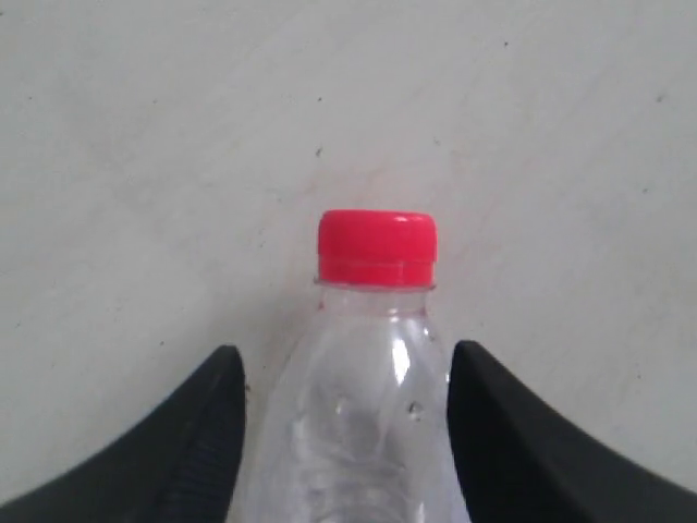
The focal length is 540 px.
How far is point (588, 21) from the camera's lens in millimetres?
157

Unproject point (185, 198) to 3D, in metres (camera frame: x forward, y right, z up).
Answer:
(0.184, -0.055, 0.014)

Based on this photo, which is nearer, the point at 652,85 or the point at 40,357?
the point at 652,85

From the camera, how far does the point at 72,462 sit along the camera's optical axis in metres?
0.194

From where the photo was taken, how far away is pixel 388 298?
0.534 ft

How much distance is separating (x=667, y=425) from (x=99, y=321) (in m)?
0.183

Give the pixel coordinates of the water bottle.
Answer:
(365, 413)

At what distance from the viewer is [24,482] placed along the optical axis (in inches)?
7.82

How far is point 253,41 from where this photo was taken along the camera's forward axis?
0.589 ft

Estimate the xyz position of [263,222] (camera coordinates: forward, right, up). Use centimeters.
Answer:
(17.8, -2.8, 0.6)

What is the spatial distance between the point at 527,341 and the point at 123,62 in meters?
0.164

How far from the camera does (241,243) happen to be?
18.0cm

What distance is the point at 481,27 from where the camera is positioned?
0.537 ft

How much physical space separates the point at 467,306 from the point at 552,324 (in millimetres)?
25

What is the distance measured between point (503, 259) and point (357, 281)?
5.2cm

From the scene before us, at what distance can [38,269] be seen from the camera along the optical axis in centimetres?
19.7

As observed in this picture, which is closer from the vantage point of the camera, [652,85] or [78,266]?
[652,85]
